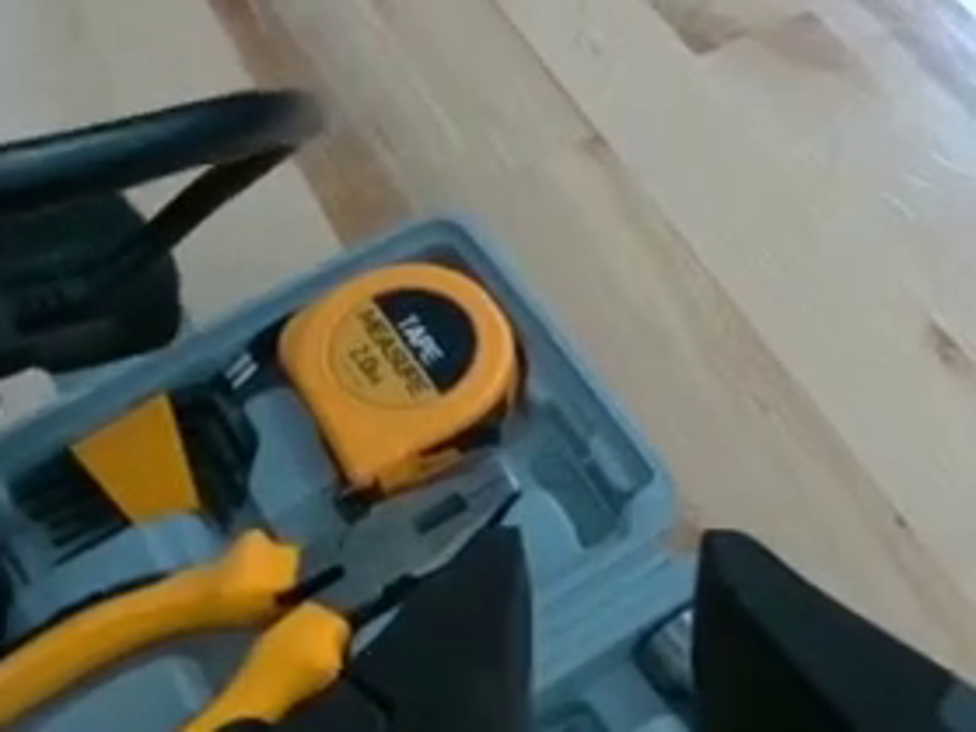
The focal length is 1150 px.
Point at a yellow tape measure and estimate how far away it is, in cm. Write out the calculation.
Position in the image: (393, 351)
Opposite edges: (317, 421), (502, 315)
Size in the image = √((502 − 317)² + (421 − 315)²) = 213 px
Actual size ≈ 5.6 cm
Depth = focal length × actual size / size in the image = 1150 × 5.6 / 213 = 30.2 cm
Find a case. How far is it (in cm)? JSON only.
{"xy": [613, 583], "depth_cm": 27.0}
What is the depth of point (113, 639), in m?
0.27
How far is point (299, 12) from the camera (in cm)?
42.7
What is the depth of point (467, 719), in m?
0.07
